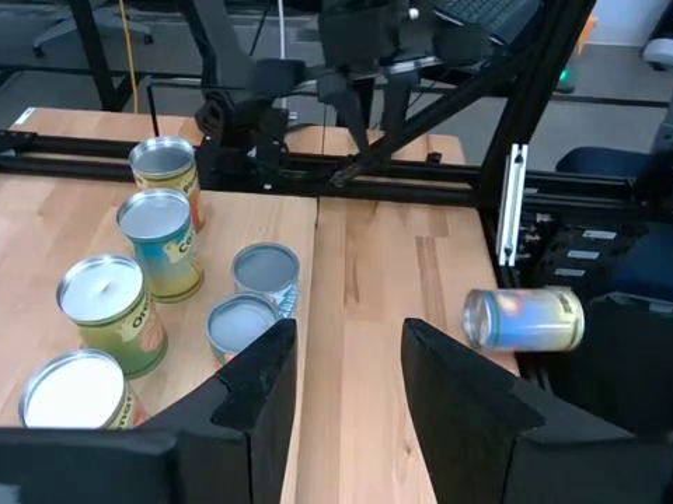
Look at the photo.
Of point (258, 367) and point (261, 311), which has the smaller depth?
Point (258, 367).
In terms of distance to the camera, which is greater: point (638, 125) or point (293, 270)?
Point (638, 125).
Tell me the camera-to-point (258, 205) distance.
22.5 inches.
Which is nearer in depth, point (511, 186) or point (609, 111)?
Point (511, 186).
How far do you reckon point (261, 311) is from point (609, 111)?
111.5 inches.
